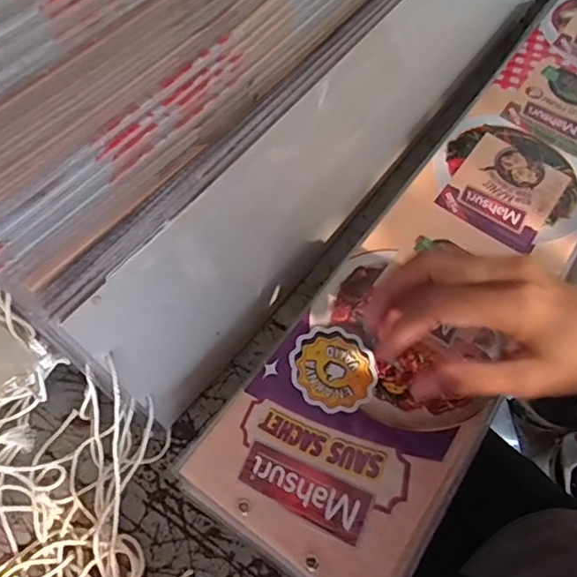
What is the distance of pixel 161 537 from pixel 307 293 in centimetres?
19.1

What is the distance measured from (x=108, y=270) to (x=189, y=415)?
13.4cm

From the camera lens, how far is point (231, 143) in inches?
12.27

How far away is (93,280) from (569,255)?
12.48 inches

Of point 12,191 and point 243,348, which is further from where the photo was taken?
point 243,348

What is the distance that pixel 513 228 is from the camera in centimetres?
39.3

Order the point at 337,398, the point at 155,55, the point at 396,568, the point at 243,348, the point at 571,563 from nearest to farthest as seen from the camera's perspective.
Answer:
the point at 155,55
the point at 396,568
the point at 337,398
the point at 243,348
the point at 571,563

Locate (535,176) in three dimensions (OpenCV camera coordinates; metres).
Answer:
(0.191, -0.086, 0.414)

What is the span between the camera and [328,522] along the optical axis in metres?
0.296

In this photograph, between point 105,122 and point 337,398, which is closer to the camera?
point 105,122

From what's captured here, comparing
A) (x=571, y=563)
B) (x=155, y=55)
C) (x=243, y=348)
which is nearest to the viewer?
(x=155, y=55)

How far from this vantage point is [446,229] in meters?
0.389

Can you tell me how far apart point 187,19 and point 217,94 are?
47 mm

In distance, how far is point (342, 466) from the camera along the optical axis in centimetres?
31.2

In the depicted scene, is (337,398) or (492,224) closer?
(337,398)

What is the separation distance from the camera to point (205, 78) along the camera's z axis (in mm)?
291

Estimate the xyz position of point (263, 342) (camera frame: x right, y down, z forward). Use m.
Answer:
(-0.018, 0.039, 0.392)

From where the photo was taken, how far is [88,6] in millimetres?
196

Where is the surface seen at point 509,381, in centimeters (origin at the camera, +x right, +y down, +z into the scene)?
(10.4, 4.4, 25.2)

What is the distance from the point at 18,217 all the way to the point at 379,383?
21.9cm

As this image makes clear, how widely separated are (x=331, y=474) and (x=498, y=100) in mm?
338

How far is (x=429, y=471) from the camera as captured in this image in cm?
31.3

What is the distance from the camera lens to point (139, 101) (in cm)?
26.8
